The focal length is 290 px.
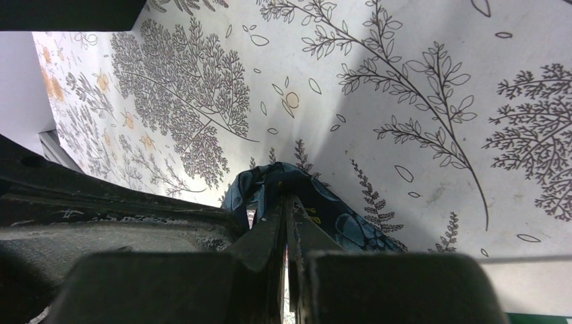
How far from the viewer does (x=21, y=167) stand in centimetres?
10.3

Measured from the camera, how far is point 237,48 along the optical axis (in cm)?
14.6

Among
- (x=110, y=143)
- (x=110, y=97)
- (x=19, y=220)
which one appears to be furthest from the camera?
(x=110, y=143)

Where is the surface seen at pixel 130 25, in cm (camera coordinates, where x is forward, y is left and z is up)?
(19.5, 10.7, 9.4)

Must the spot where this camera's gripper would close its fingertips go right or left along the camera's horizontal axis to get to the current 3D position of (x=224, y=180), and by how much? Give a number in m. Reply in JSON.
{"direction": "left", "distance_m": 0.041}

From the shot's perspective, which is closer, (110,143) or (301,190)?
(301,190)

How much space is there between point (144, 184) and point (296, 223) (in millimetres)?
223

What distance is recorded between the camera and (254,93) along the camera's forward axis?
5.86 inches

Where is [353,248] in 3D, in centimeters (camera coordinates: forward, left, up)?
(12.8, -2.8, -3.6)

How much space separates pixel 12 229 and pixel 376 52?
12.8cm

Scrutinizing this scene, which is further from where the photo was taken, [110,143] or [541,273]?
[110,143]

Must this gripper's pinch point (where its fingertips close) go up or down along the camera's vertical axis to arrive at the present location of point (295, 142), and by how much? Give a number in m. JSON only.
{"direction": "up", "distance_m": 0.029}

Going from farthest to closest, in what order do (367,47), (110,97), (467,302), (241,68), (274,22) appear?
1. (110,97)
2. (241,68)
3. (274,22)
4. (367,47)
5. (467,302)

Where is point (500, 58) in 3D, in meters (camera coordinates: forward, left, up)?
(0.084, -0.062, 0.031)

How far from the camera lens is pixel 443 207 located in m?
0.109

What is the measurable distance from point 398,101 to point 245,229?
0.245 feet

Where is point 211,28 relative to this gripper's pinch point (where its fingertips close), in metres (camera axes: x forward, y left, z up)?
(0.003, 0.040, 0.090)

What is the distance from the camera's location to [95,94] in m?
0.278

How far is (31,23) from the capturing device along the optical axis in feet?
0.512

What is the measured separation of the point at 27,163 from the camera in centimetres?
10.7

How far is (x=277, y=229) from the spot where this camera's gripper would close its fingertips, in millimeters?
52

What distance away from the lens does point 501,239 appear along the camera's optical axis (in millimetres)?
100

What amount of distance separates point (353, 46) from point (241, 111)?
0.236ft

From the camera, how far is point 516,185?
9.2 centimetres

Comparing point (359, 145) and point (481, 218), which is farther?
point (359, 145)
